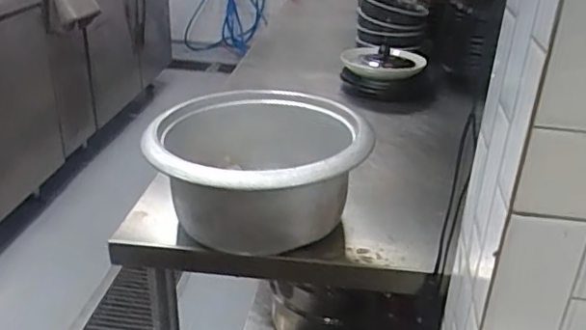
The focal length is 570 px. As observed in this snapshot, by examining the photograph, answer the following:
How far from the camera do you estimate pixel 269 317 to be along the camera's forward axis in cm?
159.3

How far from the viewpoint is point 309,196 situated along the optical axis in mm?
653

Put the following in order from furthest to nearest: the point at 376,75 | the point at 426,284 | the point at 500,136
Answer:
the point at 376,75 > the point at 426,284 > the point at 500,136

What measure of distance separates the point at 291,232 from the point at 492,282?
0.901 ft

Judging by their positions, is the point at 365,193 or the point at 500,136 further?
the point at 365,193

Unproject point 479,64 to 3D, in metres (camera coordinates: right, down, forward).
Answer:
(0.421, -0.228, 1.298)

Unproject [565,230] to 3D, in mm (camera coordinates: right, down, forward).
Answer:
(213, 51, 450)

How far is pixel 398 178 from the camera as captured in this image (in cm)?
97.5

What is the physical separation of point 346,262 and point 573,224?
333 mm

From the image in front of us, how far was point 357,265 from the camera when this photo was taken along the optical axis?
73.1cm

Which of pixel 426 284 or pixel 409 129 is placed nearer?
pixel 426 284

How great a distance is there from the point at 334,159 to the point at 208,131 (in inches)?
14.14

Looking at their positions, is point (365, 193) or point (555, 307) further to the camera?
point (365, 193)

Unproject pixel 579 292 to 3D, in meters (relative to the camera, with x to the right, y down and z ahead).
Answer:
(0.235, 0.105, 0.472)

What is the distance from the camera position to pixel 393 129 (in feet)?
3.852

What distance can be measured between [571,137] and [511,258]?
0.113 m

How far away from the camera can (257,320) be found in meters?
1.615

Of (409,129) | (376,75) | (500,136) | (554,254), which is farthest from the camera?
(376,75)

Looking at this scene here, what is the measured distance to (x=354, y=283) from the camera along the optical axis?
2.389ft

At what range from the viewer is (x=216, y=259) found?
2.432 feet

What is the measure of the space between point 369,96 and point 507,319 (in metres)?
0.876

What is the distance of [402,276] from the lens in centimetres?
71.0

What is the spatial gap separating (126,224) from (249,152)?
239 millimetres
